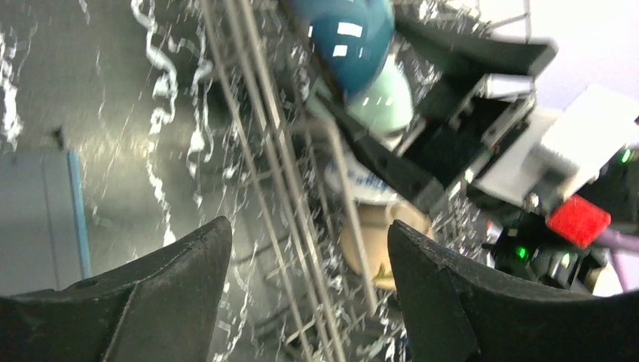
Prompt: left/right distance from the fingertips to the blue bowl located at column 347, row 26
Response: Should be 2.4 centimetres right.

Prompt: left/right distance from the fingertips to the dish rack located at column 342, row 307
Response: Should be 4.5 centimetres right.

Prompt: Along the gripper's axis, how far is the blue bowl ahead of the jaws?
Response: About 12.9 centimetres.

Prompt: In gripper-forward terms, how far away is the dish rack from the tips?
Response: Close to 8.7 centimetres.

